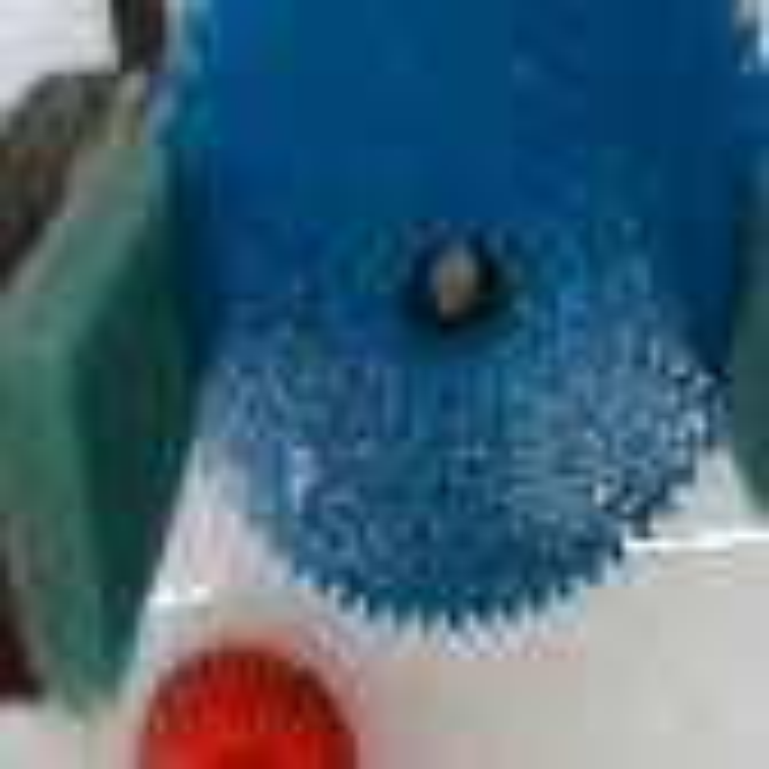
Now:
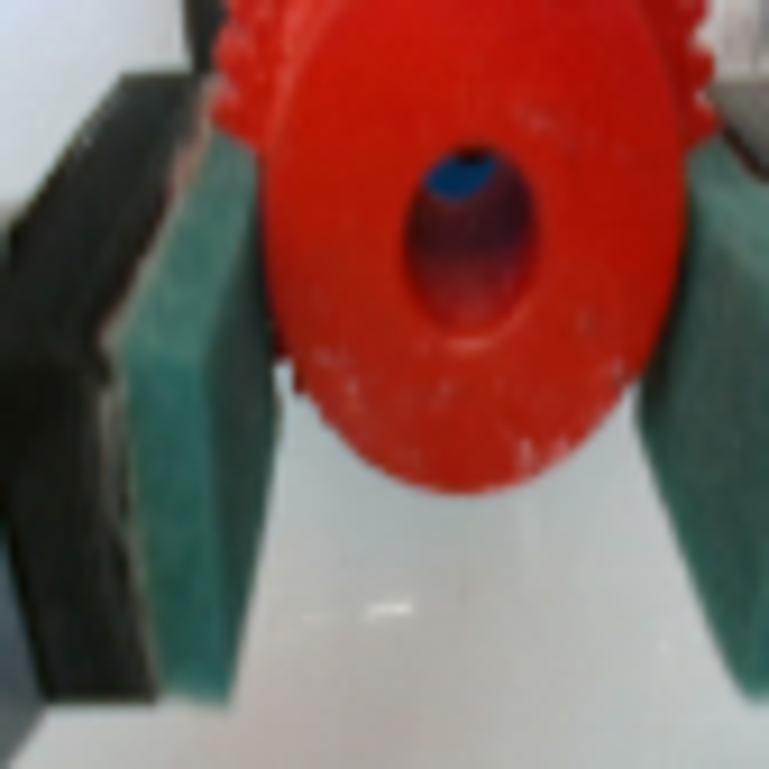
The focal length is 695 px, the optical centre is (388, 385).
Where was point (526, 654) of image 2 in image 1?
[542, 632]
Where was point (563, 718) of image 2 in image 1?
[577, 696]
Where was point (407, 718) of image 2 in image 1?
[426, 695]
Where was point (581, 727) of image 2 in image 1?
[595, 705]
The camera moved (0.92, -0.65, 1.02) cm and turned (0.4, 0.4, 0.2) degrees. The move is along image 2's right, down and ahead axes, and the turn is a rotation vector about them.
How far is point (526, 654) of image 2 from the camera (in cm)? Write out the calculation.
Match in image 1: (542, 632)
Lens distortion: too large to triangulate
Estimated depth ≈ 35.8 cm
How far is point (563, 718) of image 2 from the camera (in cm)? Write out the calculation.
Match in image 1: (577, 696)
Lens distortion: too large to triangulate
Estimated depth ≈ 37.1 cm
